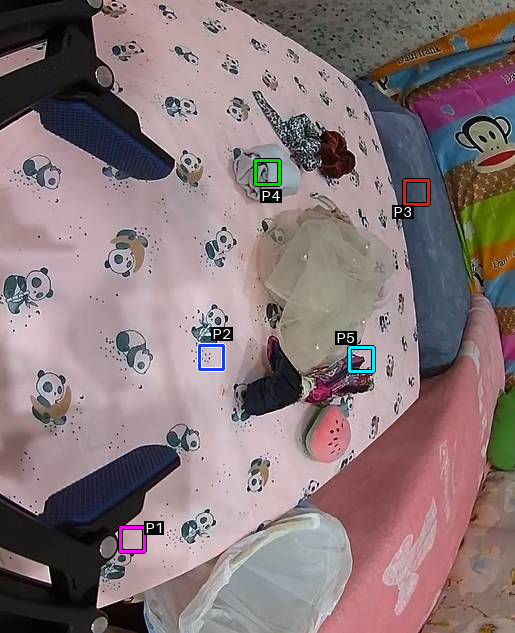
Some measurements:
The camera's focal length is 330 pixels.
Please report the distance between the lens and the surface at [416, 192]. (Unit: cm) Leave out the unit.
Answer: 68.1
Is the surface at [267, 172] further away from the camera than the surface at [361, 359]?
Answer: No.
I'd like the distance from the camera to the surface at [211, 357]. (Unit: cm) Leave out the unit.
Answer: 27.1
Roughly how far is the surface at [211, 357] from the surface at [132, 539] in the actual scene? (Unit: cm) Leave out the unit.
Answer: 17.0
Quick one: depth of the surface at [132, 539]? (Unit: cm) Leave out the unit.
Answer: 19.8
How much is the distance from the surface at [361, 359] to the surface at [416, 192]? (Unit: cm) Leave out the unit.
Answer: 50.5
